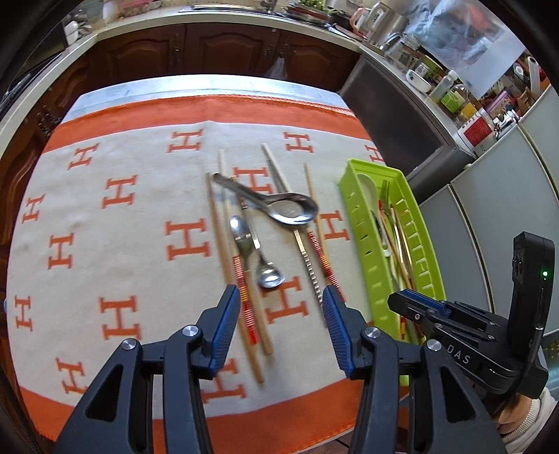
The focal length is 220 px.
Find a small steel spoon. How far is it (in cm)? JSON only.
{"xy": [268, 276], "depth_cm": 21.4}
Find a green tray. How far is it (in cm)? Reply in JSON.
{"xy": [428, 278], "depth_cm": 25.7}
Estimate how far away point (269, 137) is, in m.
0.31
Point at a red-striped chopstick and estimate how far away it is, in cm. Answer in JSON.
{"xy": [237, 270], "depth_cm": 21.1}
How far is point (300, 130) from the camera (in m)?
0.34
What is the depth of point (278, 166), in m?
0.29
